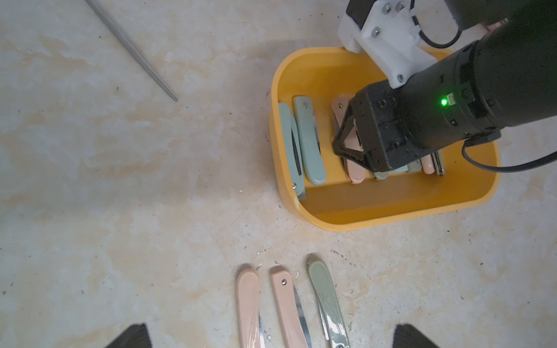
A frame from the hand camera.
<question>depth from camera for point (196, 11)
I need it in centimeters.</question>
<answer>29.1 centimeters.</answer>
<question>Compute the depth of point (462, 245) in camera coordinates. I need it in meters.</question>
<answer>0.340 meters.</answer>
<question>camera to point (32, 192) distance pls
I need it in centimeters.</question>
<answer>21.6 centimeters.</answer>
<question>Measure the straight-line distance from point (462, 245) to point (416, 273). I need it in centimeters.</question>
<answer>7.9 centimeters.</answer>
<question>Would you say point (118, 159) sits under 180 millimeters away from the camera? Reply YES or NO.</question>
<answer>NO.</answer>
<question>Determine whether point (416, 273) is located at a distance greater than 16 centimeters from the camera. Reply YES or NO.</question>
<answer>YES.</answer>
